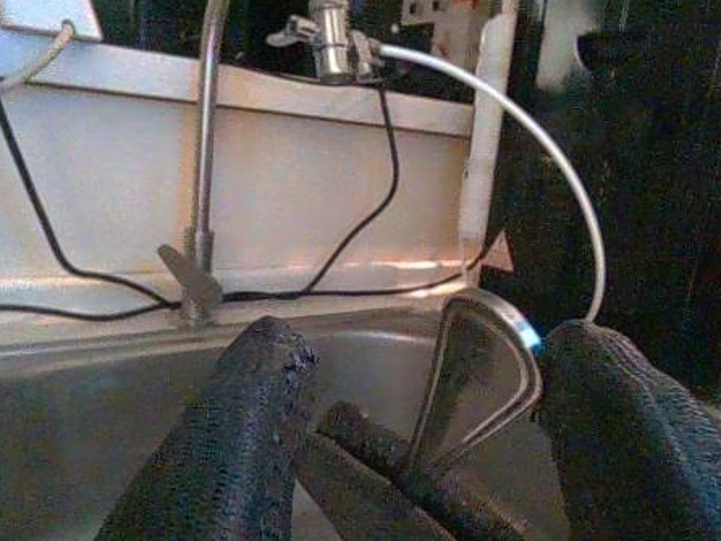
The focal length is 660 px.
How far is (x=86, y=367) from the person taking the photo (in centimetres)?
49.8

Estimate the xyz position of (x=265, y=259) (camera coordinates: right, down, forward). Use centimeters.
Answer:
(-9.9, -1.1, 68.8)

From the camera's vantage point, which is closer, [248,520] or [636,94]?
[248,520]

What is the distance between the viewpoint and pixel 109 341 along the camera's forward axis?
0.530 meters

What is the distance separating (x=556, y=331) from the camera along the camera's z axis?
0.330 ft

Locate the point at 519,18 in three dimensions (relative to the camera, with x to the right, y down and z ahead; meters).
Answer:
(0.162, -0.256, 0.673)

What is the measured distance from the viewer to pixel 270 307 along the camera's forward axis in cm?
66.1

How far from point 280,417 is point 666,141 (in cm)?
55.4

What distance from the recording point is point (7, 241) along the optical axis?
53.0cm

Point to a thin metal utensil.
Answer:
[480, 381]

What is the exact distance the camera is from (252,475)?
0.066m

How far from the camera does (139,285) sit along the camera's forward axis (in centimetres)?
58.1

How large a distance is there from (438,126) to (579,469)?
716 millimetres

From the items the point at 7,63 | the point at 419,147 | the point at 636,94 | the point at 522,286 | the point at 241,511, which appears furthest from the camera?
the point at 419,147

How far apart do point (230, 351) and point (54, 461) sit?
1.532ft

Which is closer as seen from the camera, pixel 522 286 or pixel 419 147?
pixel 522 286

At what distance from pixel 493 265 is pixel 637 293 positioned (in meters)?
0.160

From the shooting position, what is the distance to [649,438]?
7.0 centimetres
